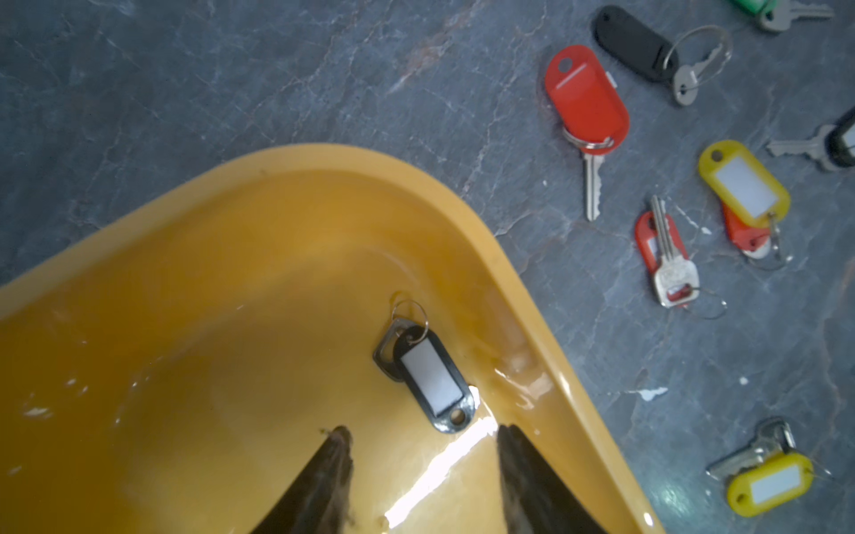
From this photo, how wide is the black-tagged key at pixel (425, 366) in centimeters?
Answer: 2.2 cm
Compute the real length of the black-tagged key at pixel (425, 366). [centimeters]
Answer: 4.9 cm
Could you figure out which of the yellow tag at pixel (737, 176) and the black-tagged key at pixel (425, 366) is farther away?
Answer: the yellow tag
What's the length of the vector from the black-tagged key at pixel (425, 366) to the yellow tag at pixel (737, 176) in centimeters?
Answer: 18.3 cm
